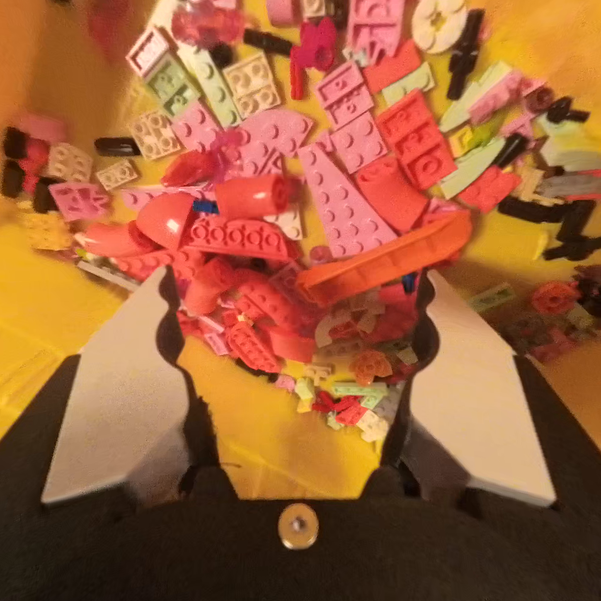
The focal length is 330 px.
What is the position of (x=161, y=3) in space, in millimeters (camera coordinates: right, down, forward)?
(-47, -100, 112)

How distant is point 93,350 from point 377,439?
18.3 centimetres

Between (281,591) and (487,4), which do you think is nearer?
(281,591)

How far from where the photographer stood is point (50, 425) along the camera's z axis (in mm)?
69

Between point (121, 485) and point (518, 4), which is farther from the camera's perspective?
point (518, 4)

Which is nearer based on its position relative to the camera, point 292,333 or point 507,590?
point 507,590

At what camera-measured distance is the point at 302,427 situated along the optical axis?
19.8 cm

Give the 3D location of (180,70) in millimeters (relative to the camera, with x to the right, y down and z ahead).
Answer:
(-43, -83, 120)

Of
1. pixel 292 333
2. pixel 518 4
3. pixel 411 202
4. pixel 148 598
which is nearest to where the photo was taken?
pixel 148 598

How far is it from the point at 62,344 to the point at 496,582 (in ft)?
0.553

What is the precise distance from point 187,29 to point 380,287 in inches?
4.80

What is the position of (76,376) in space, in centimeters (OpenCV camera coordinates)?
(-5.4, 1.8, 8.0)

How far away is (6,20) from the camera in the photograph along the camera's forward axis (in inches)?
4.36

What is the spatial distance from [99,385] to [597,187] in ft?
0.548

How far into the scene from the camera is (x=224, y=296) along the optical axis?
173mm

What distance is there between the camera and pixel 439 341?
0.092m

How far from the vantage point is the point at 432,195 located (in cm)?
13.2

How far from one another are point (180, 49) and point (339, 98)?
0.060 m

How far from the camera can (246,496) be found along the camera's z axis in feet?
0.508

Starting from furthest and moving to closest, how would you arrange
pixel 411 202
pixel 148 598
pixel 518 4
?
pixel 411 202 > pixel 518 4 > pixel 148 598

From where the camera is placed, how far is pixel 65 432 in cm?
6.8

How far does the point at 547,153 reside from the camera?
4.57 inches

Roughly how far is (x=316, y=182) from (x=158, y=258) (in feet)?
0.273
